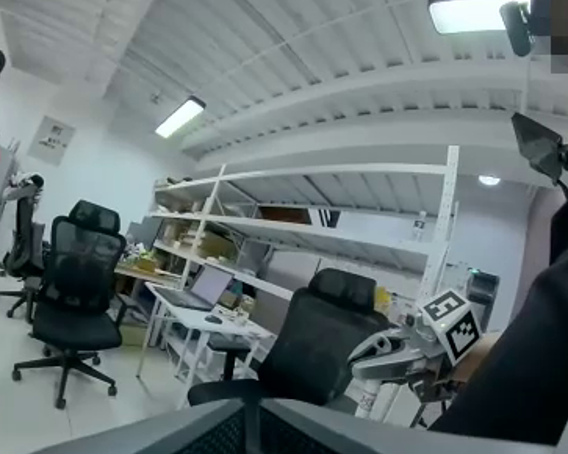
Pixel (119, 296) has a depth from the camera of 124 centimeters.
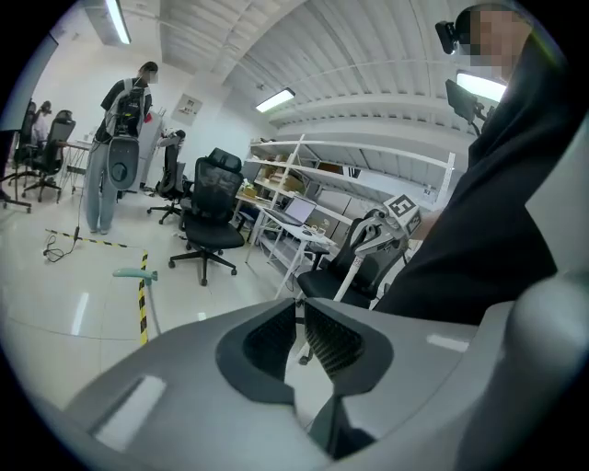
Pixel (179, 261) has a depth from the camera of 112 centimeters.
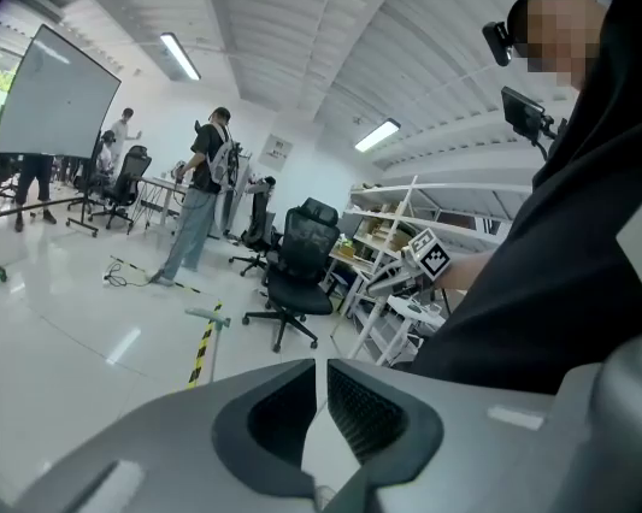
Pixel (260, 299) has a depth from the camera of 184 centimeters.
